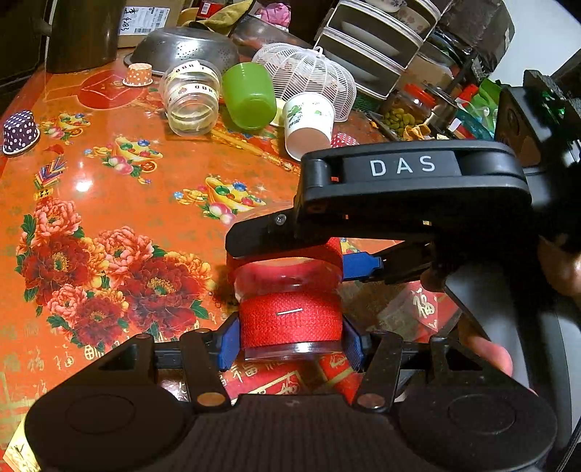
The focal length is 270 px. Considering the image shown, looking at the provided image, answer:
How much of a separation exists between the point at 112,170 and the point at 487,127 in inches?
41.59

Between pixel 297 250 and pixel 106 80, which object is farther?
pixel 106 80

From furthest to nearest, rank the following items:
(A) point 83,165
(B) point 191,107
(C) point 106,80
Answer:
(C) point 106,80 → (B) point 191,107 → (A) point 83,165

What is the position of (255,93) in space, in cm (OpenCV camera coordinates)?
(-4.0, -18.6, 26.8)

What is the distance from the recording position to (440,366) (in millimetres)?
70

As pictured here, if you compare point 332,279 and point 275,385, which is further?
point 275,385

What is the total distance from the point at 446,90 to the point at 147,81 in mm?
1017

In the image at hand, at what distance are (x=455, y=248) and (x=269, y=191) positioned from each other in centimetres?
18.9

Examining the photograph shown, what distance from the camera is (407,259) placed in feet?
0.511

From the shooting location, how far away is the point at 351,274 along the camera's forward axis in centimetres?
17.5

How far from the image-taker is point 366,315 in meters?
0.218

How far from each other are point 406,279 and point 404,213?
0.303 feet

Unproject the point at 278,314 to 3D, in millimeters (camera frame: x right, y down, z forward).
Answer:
(-5, 26, 117)

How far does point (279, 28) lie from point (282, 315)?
73.6 centimetres

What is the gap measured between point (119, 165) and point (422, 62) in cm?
103.9

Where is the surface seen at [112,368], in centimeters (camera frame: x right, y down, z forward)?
(-6.0, 3.8, 7.0)

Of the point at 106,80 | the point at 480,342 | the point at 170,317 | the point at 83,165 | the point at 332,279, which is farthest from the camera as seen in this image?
the point at 106,80

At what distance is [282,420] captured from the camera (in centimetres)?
5.3

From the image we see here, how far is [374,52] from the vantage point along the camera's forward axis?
462 millimetres

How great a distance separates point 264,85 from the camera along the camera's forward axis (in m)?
0.280

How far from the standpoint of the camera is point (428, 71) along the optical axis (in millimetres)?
718

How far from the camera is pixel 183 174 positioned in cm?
22.6

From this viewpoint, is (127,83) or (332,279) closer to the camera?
(332,279)
